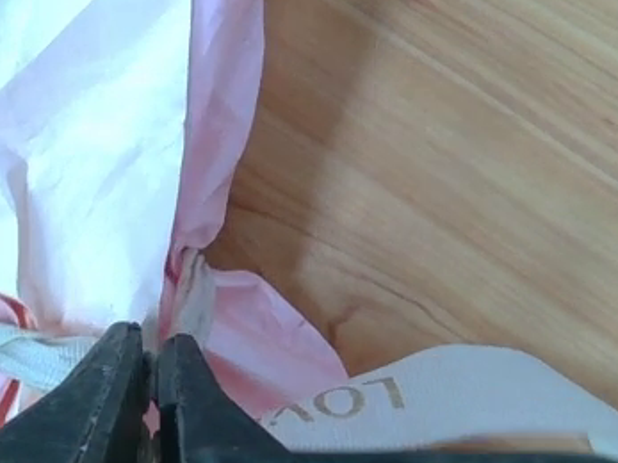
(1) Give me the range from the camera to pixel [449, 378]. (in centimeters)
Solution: 17.5
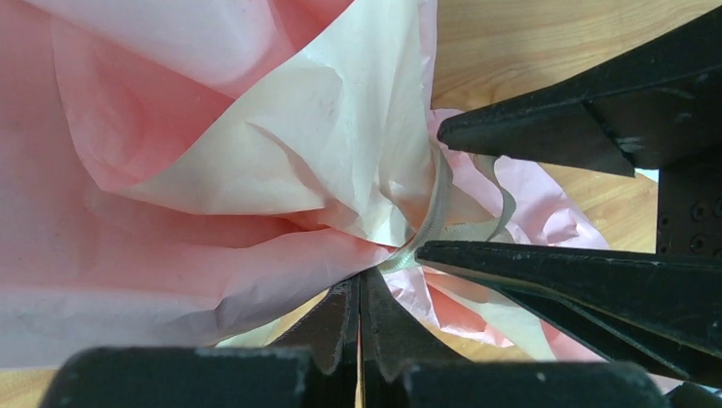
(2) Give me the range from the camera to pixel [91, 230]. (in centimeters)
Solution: 13.1
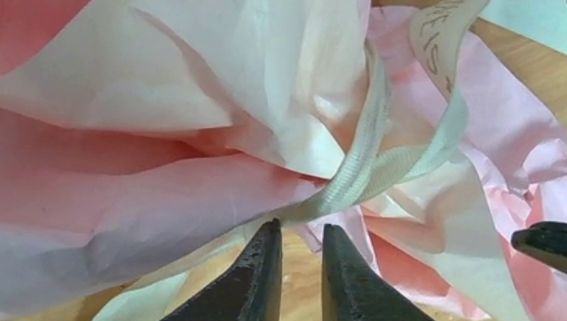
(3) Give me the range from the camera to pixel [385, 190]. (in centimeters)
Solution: 14.7
